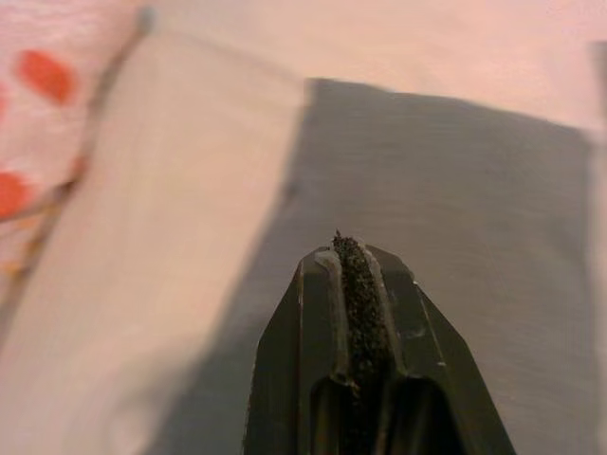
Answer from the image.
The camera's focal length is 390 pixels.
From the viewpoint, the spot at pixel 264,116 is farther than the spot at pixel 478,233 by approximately 0.243 metres.
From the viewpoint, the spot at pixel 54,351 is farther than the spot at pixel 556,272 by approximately 0.124 metres.
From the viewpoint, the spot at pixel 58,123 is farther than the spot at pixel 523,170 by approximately 0.167 metres.
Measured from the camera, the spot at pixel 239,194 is 0.410 metres away.
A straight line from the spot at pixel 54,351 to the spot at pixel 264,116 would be 0.329 metres long.
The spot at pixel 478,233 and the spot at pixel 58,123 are 0.440 metres apart.
